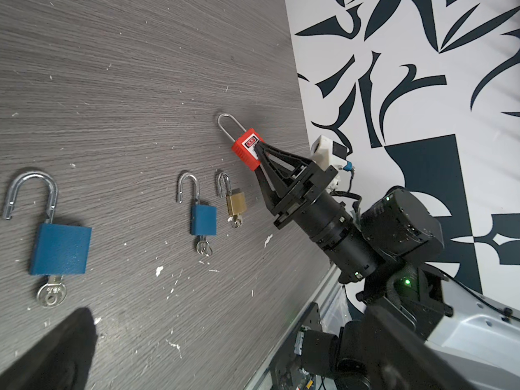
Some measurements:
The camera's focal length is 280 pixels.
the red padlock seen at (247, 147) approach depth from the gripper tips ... 298 mm
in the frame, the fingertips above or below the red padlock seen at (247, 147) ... below
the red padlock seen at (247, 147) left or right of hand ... right
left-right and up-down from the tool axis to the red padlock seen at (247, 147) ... right by 36 mm and down by 63 mm
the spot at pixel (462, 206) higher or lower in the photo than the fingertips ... higher
